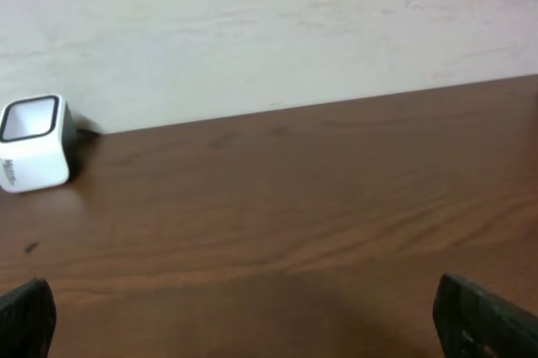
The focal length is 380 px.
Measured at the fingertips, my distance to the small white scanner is 45cm.
